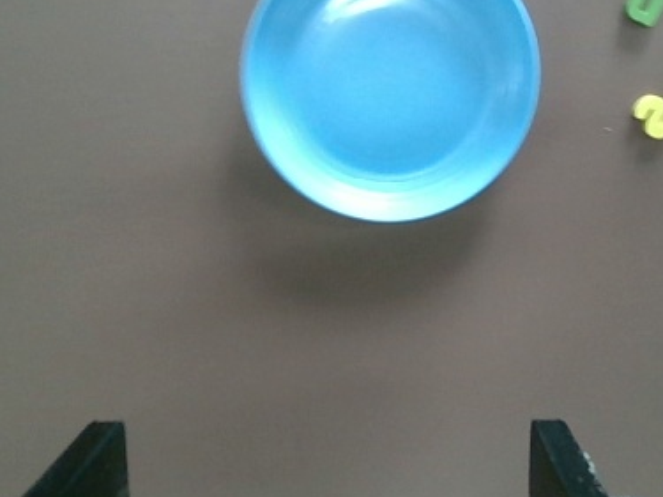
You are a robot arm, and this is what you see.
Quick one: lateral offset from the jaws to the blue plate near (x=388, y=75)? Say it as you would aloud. right: twenty millimetres
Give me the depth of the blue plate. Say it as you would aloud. four hundred seventy-six millimetres
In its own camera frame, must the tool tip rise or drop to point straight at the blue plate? up
